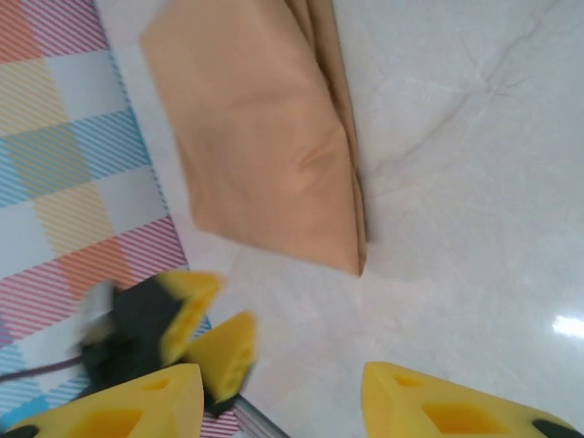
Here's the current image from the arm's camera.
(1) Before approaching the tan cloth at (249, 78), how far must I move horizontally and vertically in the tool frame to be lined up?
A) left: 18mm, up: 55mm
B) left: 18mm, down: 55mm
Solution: A) left: 18mm, up: 55mm
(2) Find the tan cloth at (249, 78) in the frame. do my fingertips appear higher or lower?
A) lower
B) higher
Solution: A) lower
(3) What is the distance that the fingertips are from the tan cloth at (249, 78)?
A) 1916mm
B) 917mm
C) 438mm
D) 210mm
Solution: D) 210mm
